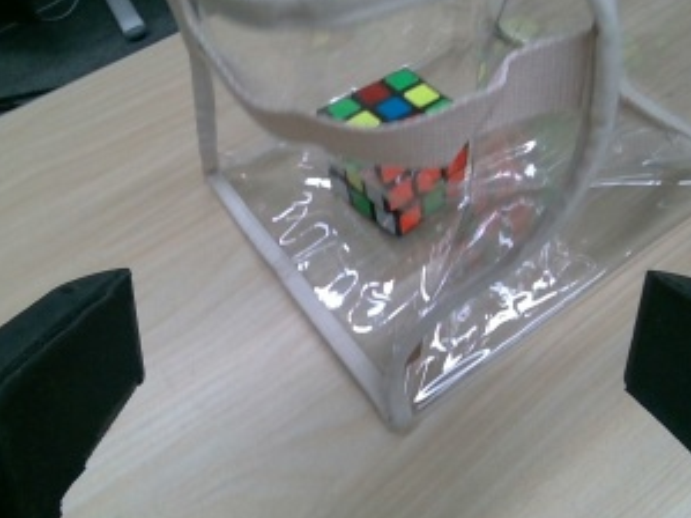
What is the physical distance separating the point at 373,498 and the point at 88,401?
0.173 m

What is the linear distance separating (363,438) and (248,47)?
31.5 centimetres

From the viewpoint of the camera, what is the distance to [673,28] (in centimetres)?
36.2

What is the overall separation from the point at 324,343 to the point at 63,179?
0.223 m

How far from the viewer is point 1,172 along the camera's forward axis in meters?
0.350

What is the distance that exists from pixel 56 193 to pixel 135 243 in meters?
0.081

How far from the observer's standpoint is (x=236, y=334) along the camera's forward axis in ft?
0.863

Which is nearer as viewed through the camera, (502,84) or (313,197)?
(502,84)

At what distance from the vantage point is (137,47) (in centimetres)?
150.1

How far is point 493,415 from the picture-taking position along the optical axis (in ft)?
0.753

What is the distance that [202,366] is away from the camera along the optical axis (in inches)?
10.05

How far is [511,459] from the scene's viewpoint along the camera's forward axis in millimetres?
219

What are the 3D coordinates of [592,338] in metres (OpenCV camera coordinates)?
(0.120, 0.039, 0.244)

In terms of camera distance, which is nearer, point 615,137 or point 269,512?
point 269,512

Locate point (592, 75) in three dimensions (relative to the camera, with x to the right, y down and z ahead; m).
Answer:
(0.077, -0.057, 0.157)

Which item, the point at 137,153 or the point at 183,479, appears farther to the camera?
the point at 137,153

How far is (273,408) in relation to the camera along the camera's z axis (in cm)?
24.0
